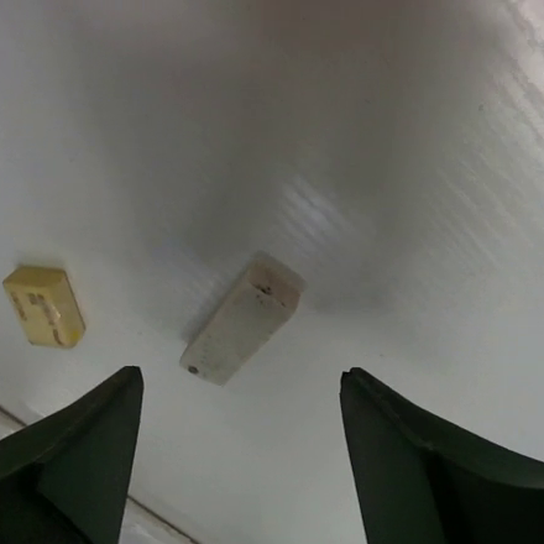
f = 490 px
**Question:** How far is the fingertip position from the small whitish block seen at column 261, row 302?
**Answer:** 26 mm

